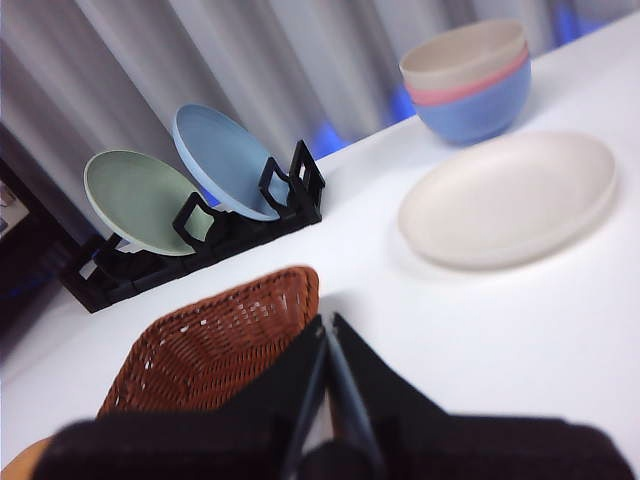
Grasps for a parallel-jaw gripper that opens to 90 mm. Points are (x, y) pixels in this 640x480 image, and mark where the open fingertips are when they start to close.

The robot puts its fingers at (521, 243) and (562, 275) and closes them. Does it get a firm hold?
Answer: Yes

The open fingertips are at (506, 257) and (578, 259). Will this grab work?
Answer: No

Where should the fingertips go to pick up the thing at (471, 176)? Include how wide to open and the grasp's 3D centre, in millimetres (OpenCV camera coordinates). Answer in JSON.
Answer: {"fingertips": [[548, 209], [619, 230]], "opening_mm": 67, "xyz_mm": [214, -17, 383]}

